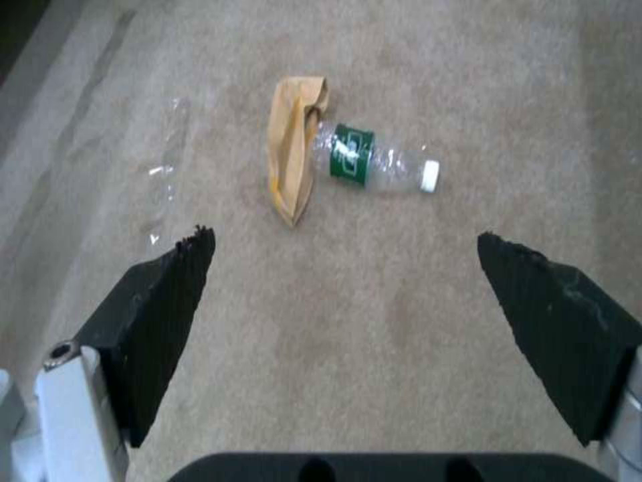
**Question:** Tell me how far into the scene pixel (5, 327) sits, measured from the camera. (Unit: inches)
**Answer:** 22.7 in.

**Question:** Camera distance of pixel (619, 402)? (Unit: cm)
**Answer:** 7.1 cm.

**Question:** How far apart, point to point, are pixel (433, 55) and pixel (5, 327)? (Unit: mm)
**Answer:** Looks like 836 mm.

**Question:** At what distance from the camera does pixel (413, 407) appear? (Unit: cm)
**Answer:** It's 38.6 cm away.

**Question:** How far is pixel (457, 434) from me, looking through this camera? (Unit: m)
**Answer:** Estimated at 0.367 m.

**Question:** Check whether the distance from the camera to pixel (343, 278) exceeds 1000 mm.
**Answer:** no

